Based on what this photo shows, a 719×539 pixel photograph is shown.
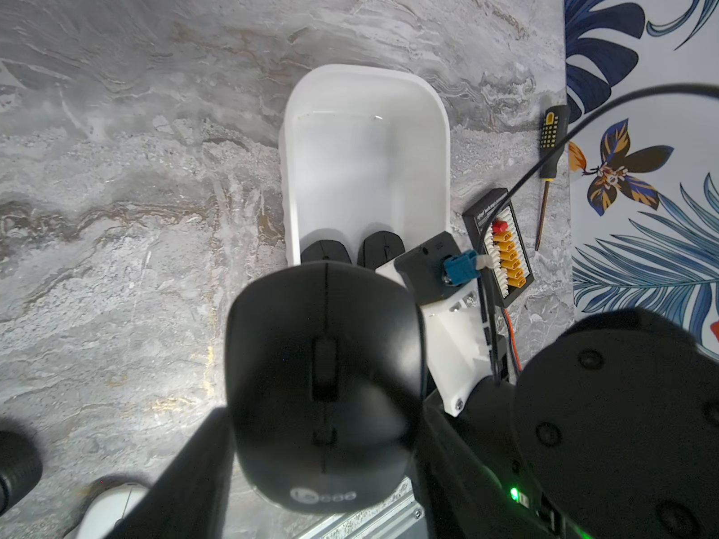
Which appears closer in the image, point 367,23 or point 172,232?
point 172,232

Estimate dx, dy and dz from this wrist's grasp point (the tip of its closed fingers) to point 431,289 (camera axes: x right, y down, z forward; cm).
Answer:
(5.4, -3.6, 9.6)

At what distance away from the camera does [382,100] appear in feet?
0.983

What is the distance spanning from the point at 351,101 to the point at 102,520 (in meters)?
0.408

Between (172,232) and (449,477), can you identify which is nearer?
(449,477)

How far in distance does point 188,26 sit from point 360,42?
16.1 cm

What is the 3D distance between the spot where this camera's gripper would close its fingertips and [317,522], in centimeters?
36.3

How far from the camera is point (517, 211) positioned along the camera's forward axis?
0.451 meters

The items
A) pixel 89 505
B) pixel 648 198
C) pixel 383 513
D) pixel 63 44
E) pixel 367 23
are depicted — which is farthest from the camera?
pixel 648 198

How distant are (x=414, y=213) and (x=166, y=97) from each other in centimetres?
24.9

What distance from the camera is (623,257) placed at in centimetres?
54.4

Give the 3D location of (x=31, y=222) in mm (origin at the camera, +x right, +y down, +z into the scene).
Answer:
(-244, -32, 197)

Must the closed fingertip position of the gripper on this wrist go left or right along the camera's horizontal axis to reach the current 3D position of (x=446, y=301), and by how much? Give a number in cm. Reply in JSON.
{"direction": "right", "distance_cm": 6.2}

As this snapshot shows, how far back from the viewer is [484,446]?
20.6 centimetres

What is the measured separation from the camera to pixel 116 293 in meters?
0.230

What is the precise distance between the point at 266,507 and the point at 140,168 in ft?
1.136

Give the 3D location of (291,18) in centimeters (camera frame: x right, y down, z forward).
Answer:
(-6.3, -21.7, 26.4)

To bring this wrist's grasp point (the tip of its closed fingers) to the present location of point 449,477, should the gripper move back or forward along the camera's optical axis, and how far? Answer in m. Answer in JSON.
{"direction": "back", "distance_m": 0.019}

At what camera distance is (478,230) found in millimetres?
404

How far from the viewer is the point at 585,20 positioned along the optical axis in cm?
47.7

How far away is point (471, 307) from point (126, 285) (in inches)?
10.55

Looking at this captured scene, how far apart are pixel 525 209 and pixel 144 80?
47.6 centimetres

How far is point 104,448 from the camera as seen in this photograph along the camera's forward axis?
0.803ft

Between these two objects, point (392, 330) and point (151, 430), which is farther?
point (151, 430)

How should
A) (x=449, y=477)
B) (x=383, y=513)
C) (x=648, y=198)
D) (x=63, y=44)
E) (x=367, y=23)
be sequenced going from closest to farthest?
(x=449, y=477) < (x=63, y=44) < (x=367, y=23) < (x=383, y=513) < (x=648, y=198)

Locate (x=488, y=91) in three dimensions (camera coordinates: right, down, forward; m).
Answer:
(0.159, -0.211, 0.392)

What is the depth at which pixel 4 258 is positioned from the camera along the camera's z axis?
19.3 centimetres
